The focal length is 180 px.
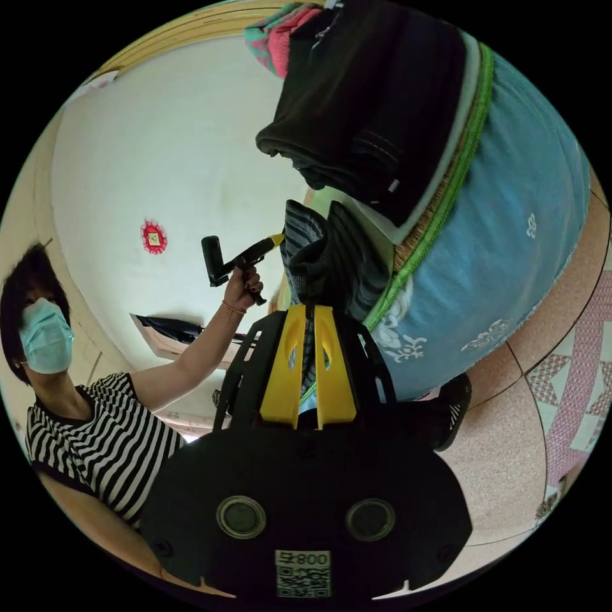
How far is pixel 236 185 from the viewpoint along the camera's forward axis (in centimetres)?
101.5

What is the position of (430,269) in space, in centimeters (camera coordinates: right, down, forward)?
(14.0, -4.9, 18.0)

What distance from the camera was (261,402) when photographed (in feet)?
0.22

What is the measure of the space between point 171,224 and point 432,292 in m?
1.74

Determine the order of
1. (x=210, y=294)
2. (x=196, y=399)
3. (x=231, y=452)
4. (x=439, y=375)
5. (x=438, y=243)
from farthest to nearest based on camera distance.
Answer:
(x=196, y=399) > (x=210, y=294) > (x=439, y=375) > (x=438, y=243) > (x=231, y=452)

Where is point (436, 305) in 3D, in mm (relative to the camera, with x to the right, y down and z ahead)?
(161, -9, 197)

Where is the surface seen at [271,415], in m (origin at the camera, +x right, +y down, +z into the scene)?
(-0.014, 0.039, 0.061)

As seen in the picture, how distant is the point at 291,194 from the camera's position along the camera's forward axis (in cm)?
111.6

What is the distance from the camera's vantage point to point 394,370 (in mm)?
297

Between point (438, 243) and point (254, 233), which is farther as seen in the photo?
point (254, 233)

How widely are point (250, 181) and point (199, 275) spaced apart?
96.9cm

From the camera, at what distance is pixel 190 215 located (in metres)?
1.10

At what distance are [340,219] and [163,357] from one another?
142.05 inches

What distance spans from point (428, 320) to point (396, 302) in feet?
0.17

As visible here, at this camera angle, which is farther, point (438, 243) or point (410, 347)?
point (410, 347)

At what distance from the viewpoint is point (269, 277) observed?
156.8cm

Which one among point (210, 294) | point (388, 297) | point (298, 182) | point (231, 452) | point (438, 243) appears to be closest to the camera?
point (231, 452)

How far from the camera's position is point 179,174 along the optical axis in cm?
85.8

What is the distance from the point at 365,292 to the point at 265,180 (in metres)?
1.24

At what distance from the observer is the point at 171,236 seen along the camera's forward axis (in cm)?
118.6

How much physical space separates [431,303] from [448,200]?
125 millimetres

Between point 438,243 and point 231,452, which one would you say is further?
point 438,243

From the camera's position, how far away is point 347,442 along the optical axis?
4.7 centimetres
